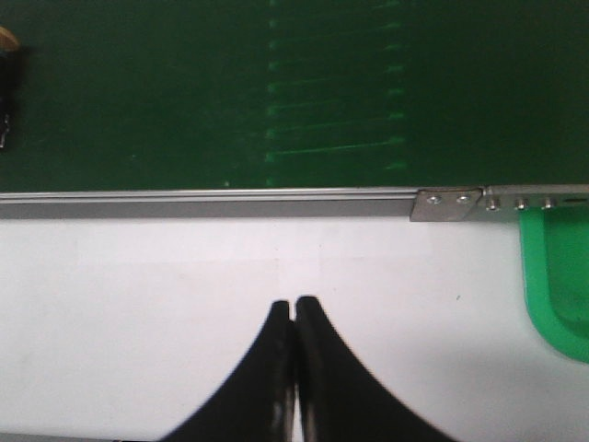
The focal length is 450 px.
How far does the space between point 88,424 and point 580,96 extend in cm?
36.6

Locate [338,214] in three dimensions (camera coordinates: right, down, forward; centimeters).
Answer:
(3.3, 0.3, 32.1)

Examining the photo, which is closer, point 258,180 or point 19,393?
point 258,180

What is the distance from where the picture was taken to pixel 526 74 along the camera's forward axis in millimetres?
255

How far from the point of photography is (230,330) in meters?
0.315

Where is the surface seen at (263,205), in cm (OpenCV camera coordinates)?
(-2.0, -0.3, 33.1)

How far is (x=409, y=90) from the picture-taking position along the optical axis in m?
0.263

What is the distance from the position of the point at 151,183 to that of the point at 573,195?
23.5cm

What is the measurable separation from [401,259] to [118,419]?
0.221 metres

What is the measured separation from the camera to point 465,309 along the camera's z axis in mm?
295

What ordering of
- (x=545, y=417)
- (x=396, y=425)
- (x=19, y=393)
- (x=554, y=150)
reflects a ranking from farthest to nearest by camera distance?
1. (x=19, y=393)
2. (x=545, y=417)
3. (x=554, y=150)
4. (x=396, y=425)

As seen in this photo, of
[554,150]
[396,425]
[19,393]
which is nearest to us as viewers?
[396,425]

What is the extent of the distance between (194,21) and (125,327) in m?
0.215

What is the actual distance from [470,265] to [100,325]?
26.2 centimetres

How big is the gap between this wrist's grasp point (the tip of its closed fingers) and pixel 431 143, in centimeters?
17.1

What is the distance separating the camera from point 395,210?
315mm

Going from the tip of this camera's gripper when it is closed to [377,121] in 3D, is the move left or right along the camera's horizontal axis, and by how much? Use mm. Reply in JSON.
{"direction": "right", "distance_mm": 47}

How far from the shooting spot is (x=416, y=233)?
12.28 inches

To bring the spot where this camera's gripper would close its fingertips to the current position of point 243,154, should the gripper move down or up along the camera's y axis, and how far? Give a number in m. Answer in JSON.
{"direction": "up", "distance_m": 0.065}

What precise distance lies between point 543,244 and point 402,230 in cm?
8.4

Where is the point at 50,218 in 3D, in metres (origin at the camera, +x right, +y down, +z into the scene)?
(-0.189, 0.007, 0.359)

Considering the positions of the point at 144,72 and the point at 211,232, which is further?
the point at 211,232

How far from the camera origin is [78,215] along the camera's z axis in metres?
0.356

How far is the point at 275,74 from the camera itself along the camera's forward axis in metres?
0.279

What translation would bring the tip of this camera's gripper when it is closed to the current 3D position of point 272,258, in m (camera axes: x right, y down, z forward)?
(-0.016, 0.002, 0.207)

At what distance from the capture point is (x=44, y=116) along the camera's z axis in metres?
0.296
